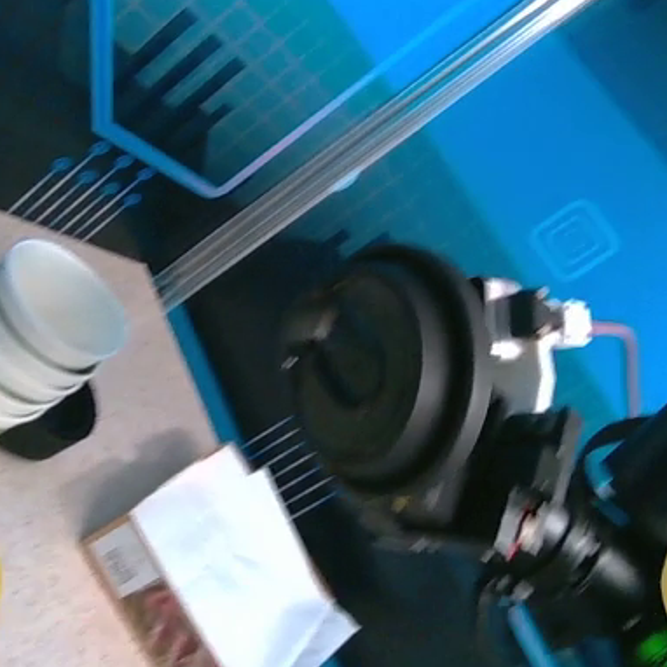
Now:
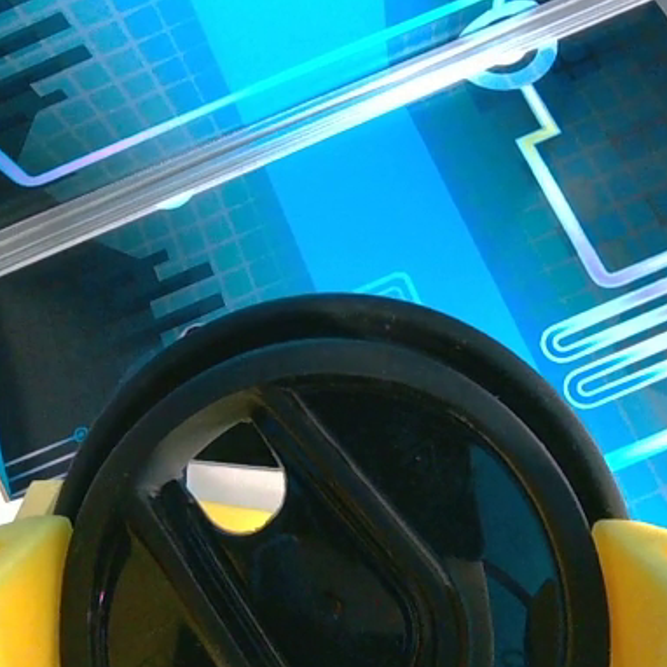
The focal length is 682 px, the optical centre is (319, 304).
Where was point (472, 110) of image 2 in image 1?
[627, 15]
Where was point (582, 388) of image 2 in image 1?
out of view
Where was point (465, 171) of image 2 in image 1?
[631, 81]
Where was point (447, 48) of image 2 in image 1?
out of view
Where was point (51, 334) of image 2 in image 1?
[260, 325]
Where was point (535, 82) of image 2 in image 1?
out of view
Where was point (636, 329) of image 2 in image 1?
out of view
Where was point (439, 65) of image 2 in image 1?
out of view
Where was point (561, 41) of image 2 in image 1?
out of view
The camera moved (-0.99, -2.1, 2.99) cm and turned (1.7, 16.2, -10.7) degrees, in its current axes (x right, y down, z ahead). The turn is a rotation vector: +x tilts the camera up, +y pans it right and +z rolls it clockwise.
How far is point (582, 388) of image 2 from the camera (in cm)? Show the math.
Same point in image 1: out of view, so can't triangulate
Depth ≈ 72.7 cm
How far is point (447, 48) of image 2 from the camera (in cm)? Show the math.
Same point in image 1: out of view, so can't triangulate
Depth ≈ 83.0 cm
